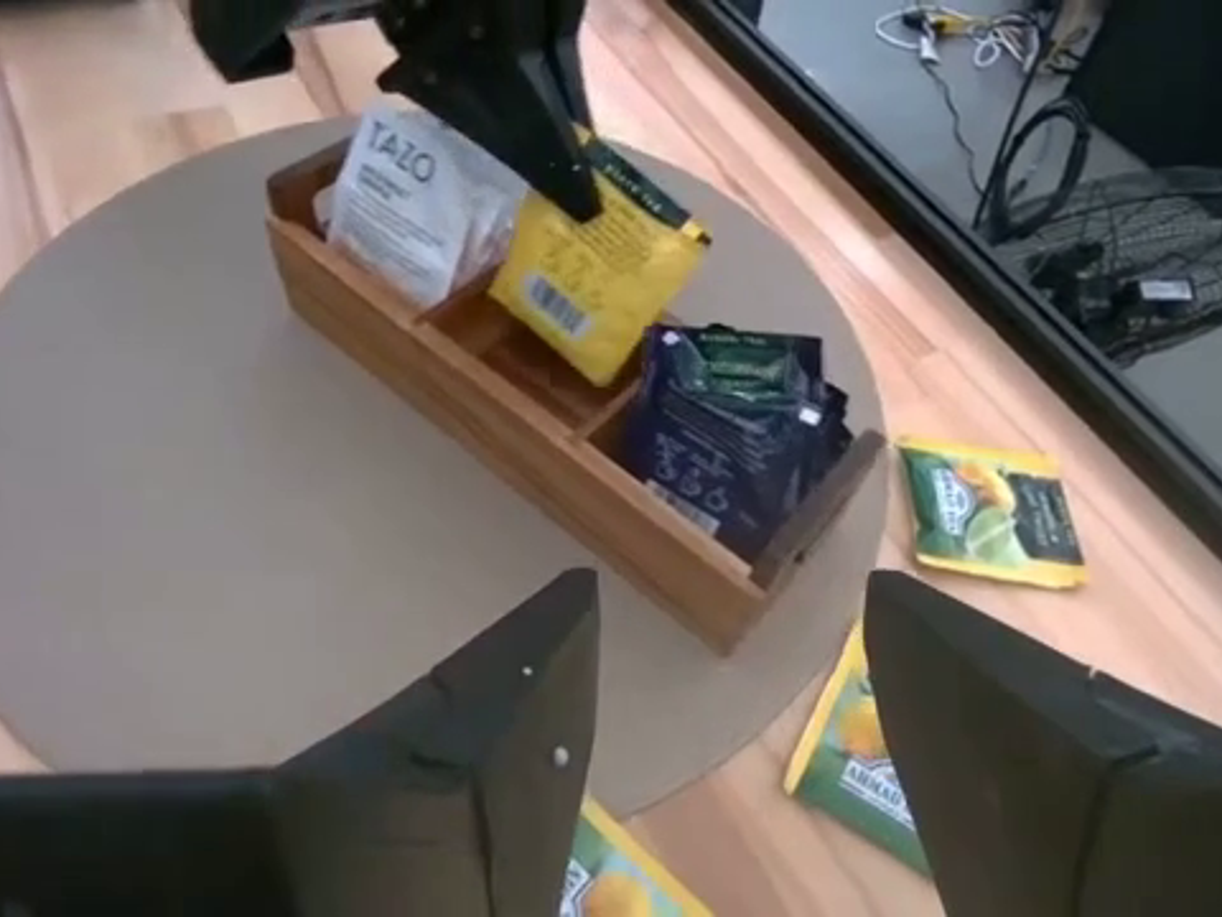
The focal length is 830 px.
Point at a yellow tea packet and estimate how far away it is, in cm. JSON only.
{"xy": [589, 278], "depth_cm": 30.3}
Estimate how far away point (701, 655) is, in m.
0.298
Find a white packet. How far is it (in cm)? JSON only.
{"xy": [426, 194], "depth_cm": 30.7}
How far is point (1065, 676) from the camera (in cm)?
7.4
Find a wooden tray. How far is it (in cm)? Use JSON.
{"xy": [454, 355], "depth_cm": 29.8}
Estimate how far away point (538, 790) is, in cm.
7.2
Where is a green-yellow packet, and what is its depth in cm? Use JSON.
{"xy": [617, 882], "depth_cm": 24.9}
